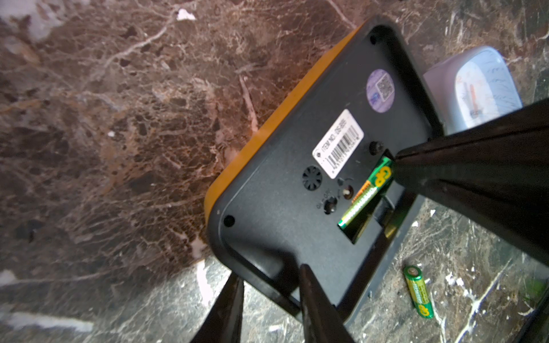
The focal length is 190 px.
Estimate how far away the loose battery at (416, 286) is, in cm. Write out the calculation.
True span: about 5.1 cm
Edges: (410, 265), (427, 318)
Span in the image = sqrt((427 - 410)^2 + (318 - 265)^2) = 56 px
Distance from the camera = focal length * true span / span in the image = 190 * 5.1 / 56 = 17.3 cm
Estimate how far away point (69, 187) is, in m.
0.089
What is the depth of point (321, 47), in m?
0.137
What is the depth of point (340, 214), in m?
0.101
